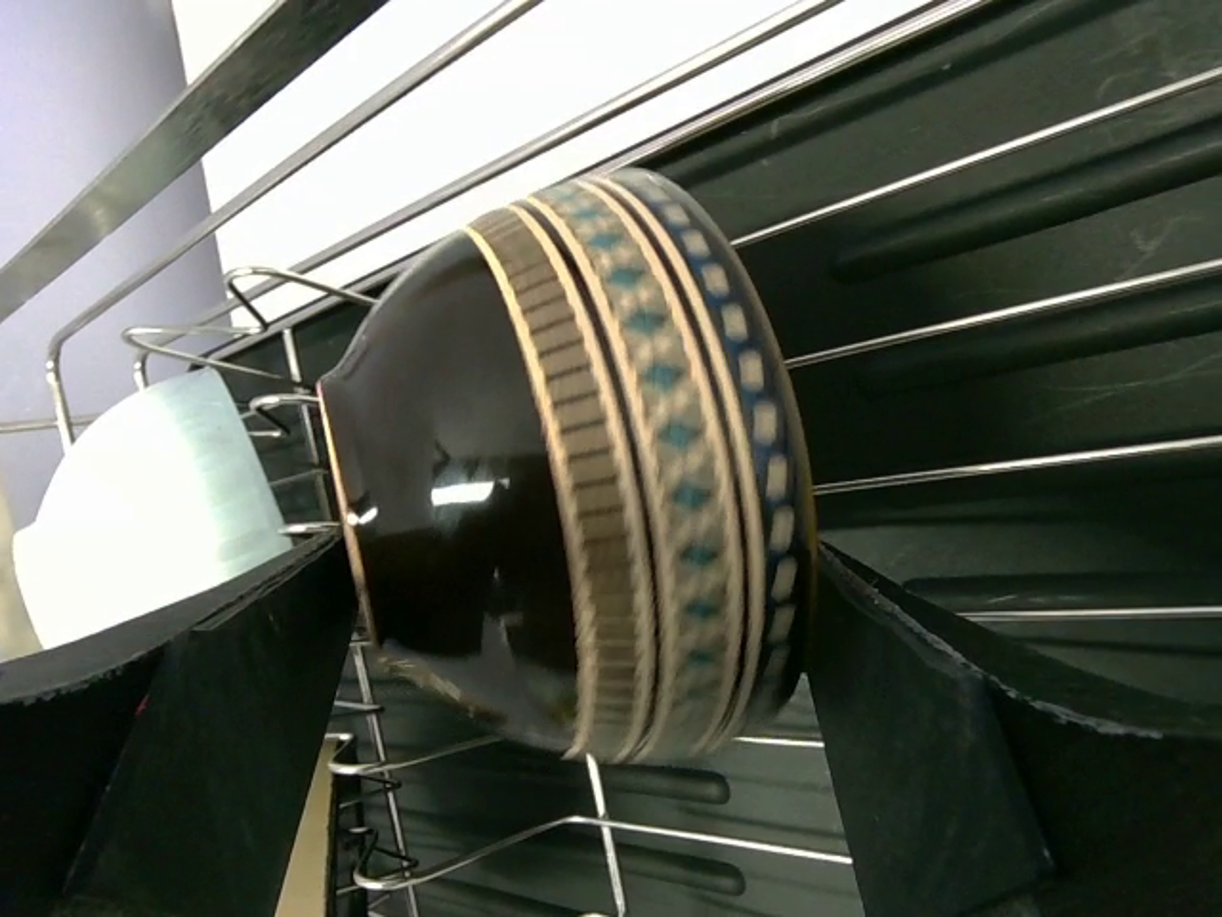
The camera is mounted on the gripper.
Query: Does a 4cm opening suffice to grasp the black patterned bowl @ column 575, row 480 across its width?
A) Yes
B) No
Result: B) No
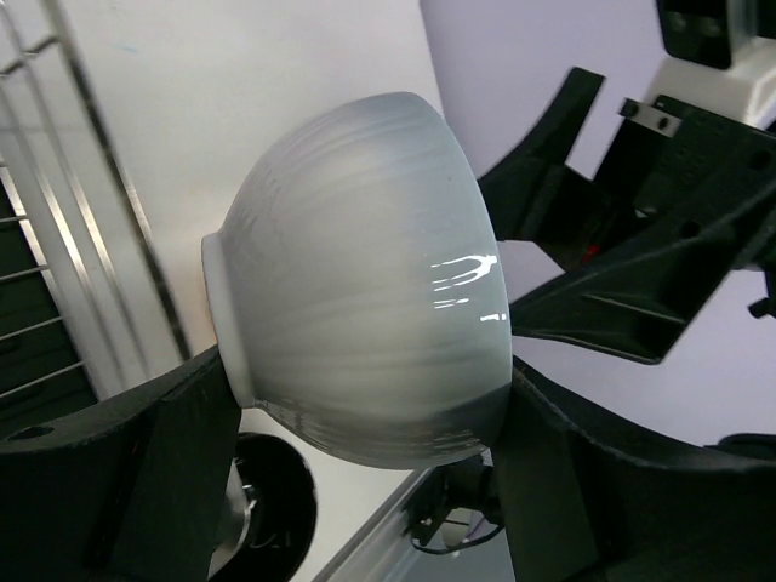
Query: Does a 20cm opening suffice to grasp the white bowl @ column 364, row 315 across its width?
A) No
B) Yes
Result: B) Yes
